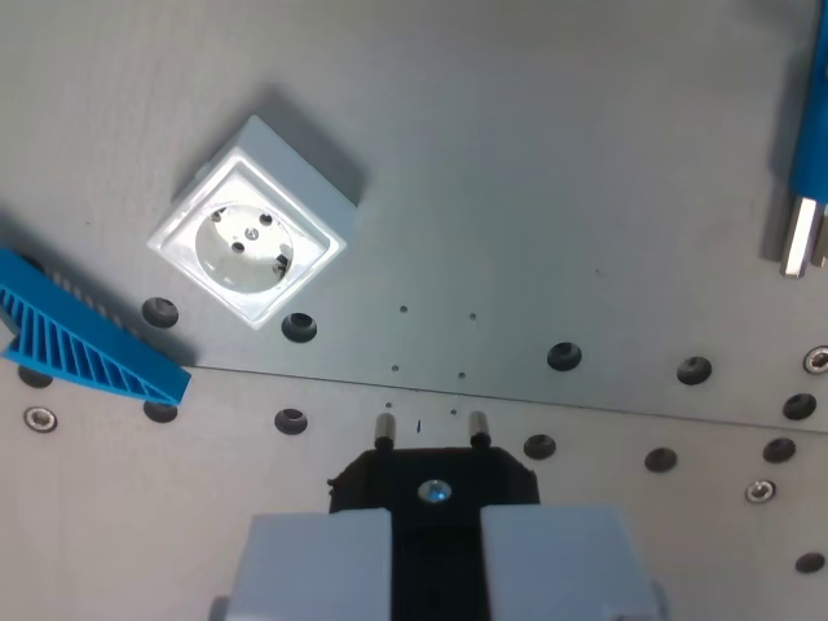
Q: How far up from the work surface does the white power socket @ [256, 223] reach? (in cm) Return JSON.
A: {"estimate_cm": 5.1}
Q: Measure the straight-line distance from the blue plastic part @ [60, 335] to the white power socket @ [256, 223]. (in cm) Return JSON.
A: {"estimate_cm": 11.1}
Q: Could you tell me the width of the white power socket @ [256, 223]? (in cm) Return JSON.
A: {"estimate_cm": 6.2}
